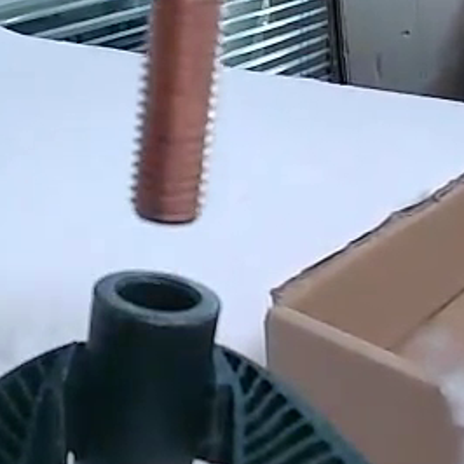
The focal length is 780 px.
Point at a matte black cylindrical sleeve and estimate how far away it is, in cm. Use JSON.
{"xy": [150, 327], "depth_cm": 10.9}
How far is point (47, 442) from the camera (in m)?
0.11
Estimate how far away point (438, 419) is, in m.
0.16
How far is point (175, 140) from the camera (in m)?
0.09
